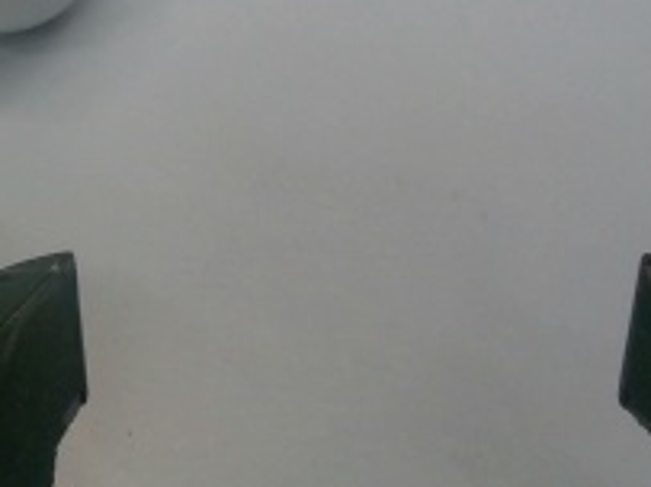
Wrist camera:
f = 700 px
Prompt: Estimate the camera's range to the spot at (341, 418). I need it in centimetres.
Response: Around 18.3 cm.

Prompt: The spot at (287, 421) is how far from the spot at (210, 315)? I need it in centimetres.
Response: 4.0 cm

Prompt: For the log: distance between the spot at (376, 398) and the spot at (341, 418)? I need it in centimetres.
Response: Straight line: 1.1 cm.

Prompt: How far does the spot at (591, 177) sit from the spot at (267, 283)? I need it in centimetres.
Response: About 11.0 cm apart.

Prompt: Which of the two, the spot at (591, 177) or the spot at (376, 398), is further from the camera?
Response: the spot at (591, 177)

